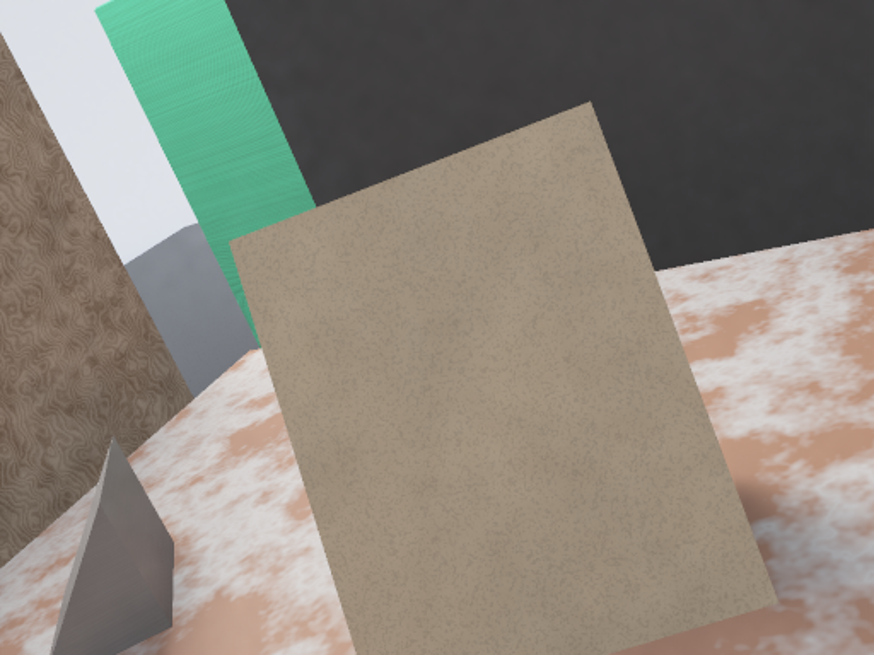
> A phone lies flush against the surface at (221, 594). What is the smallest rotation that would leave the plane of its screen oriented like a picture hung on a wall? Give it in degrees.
90
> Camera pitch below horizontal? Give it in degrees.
19
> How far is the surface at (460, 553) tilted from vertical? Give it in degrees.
28
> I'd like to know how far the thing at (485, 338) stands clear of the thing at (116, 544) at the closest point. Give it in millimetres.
119
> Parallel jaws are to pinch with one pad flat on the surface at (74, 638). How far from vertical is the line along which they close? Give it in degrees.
90
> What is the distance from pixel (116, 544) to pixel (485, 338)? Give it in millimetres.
219
